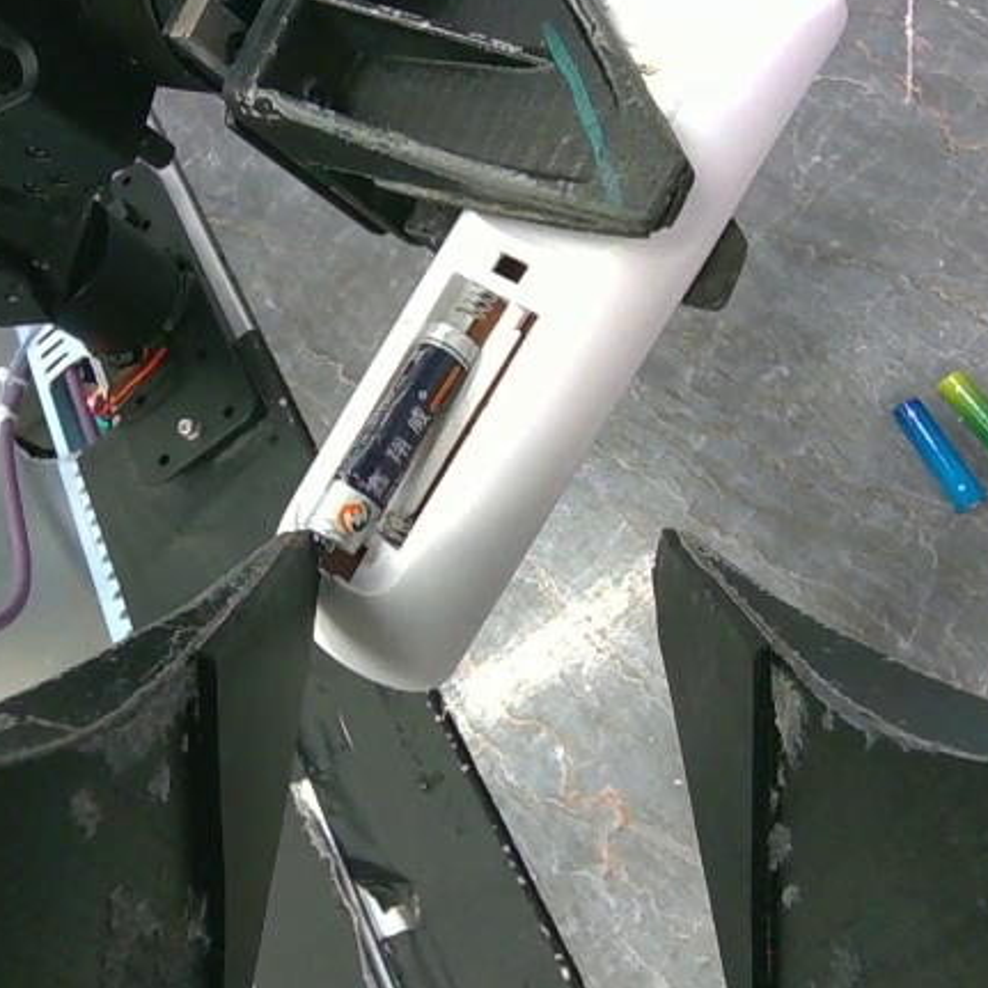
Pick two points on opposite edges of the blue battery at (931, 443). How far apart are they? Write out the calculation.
True size ≈ 4.2 cm
Opposite edges: (903, 402), (973, 504)
Apparent size = √((973 − 903)² + (504 − 402)²) = 124 px
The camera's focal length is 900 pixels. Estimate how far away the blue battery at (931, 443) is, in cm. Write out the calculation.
Depth = focal length × true size ÷ apparent size = 900 × 4.2 ÷ 124 = 30.5 cm
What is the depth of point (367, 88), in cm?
16.6
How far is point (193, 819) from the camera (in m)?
0.086
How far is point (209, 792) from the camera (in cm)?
9.0
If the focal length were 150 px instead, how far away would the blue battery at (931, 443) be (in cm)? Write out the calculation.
Depth = focal length × true size ÷ apparent size = 150 × 4.2 ÷ 124 = 5.1 cm
